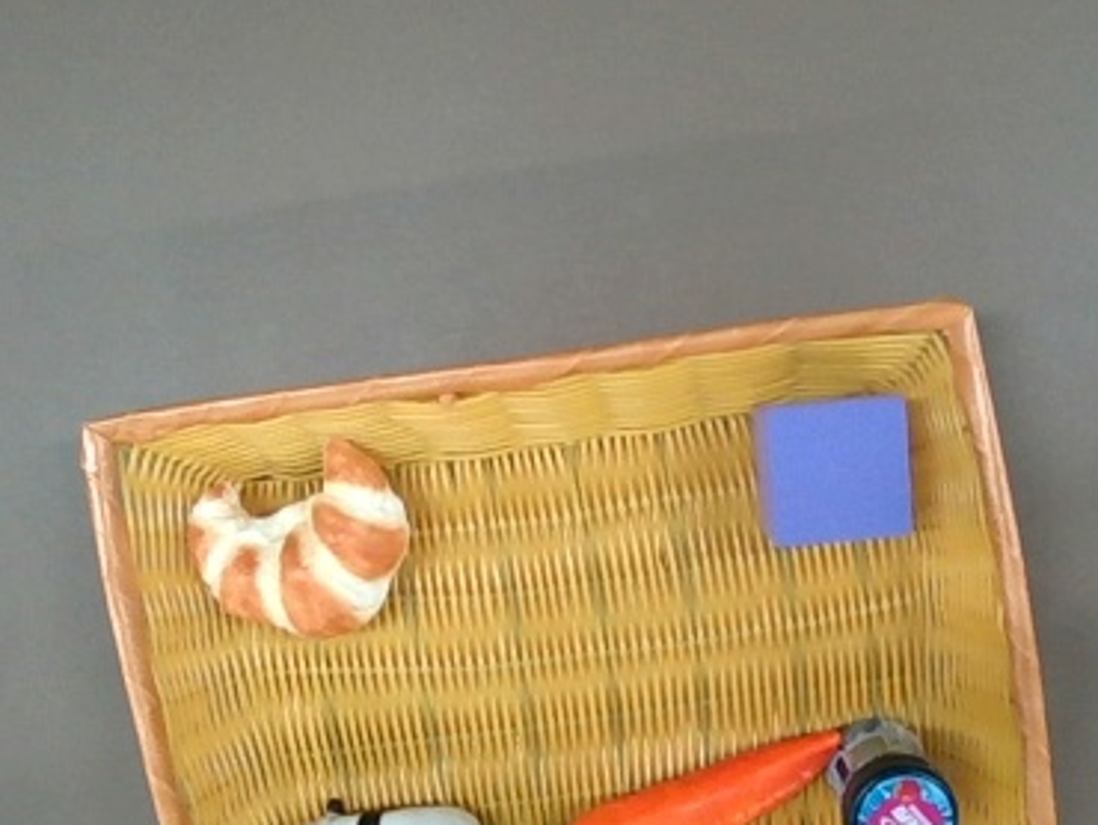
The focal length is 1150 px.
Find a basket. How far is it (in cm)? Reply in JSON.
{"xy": [594, 627], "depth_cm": 56.3}
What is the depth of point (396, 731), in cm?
56.7
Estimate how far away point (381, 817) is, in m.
0.551
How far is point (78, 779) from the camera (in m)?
0.575
